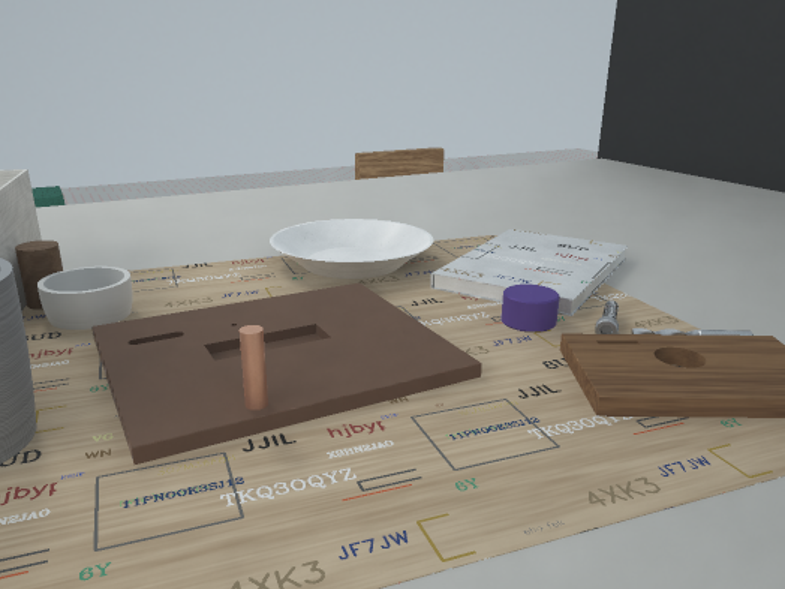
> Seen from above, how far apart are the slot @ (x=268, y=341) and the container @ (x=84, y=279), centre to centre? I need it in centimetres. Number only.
16
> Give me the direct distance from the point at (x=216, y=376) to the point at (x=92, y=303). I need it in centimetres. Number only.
14
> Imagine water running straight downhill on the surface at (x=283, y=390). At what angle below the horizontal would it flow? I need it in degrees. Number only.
0
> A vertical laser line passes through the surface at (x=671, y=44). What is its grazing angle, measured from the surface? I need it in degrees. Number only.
0
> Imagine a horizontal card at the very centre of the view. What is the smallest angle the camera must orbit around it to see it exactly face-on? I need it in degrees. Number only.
70
